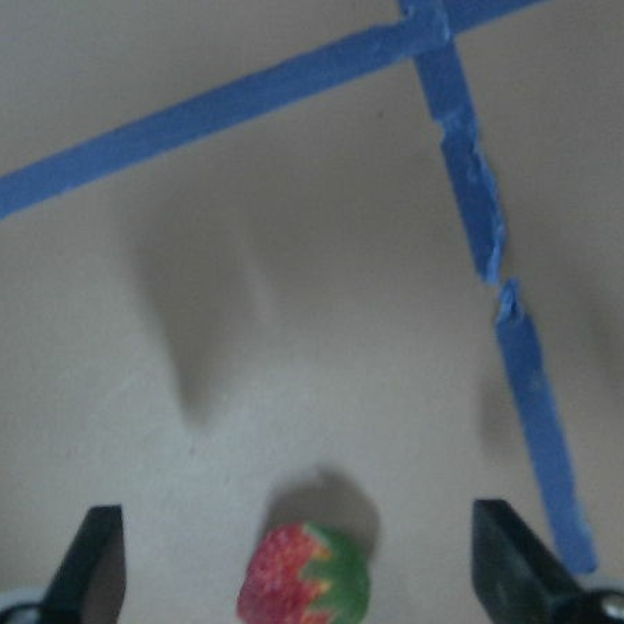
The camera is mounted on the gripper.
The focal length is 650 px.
Operator: Along the approach direction, how far is the blue tape at column 517, row 337 past the fingertips?
Robot: ~0.3 in
Operator: What planar nudge makes the fingers point straight at the strawberry at column 307, row 571?
Robot: right 0.1 in and down 0.5 in
Operator: Horizontal and vertical move so the jaws point at the blue tape at column 517, row 337?
Robot: right 2.2 in and up 1.8 in
